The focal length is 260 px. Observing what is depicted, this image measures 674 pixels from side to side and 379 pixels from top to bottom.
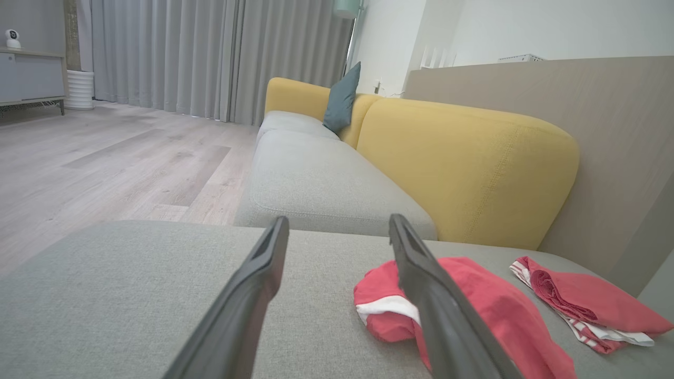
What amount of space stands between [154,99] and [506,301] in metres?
4.04

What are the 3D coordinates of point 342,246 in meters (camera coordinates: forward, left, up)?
(0.456, -0.010, -0.079)

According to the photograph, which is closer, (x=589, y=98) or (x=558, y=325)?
(x=558, y=325)

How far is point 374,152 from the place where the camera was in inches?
54.52

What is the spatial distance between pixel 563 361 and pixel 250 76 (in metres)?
3.80

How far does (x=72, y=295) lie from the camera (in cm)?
25.6

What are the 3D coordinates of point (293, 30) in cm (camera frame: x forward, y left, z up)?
(322.3, 55.8, 216.9)

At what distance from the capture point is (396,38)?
2.03 metres

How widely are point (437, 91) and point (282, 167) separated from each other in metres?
1.11

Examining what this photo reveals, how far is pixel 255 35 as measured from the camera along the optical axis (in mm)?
3147

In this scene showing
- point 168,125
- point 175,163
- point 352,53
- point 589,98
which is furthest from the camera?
point 352,53

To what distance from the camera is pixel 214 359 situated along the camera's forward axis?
5.4 cm

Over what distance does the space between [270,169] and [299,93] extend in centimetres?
213.7

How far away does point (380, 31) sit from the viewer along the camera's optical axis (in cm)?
239.5

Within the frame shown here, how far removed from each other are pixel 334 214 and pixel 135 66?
3.73 m

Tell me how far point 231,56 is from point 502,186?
11.531 feet

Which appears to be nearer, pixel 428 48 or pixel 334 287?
pixel 334 287

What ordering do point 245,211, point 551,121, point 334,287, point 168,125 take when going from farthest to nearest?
point 168,125 → point 551,121 → point 245,211 → point 334,287

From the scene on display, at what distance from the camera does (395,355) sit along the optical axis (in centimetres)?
26.2

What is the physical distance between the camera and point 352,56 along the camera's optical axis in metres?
3.26

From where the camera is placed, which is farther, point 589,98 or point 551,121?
point 551,121

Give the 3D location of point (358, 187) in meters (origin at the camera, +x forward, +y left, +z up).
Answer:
(0.792, -0.067, 0.042)

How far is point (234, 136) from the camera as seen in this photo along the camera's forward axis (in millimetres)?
2722
